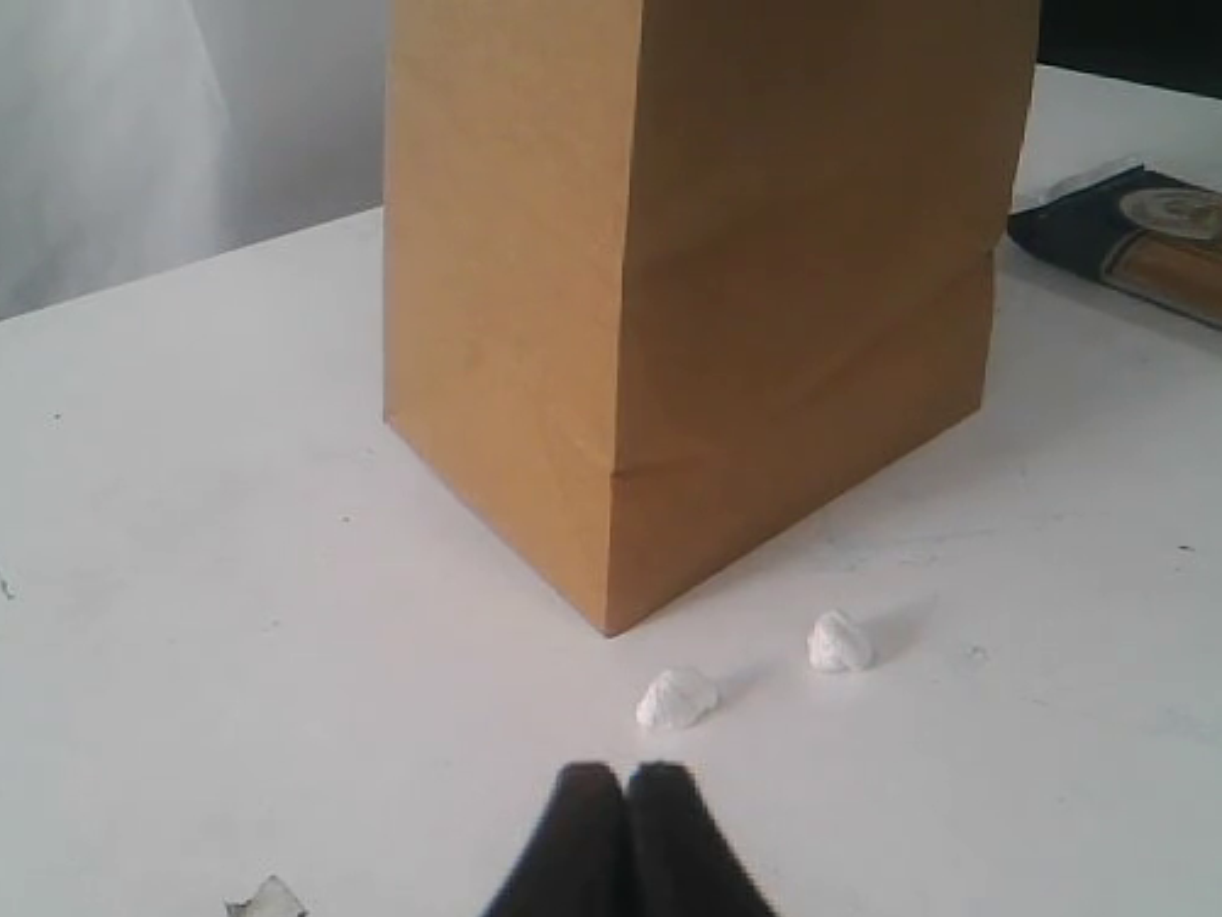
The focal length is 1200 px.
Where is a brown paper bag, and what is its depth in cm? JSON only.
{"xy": [693, 230], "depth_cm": 34.2}
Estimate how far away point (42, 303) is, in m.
0.772
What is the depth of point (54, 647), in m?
0.435
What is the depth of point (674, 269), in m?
0.344
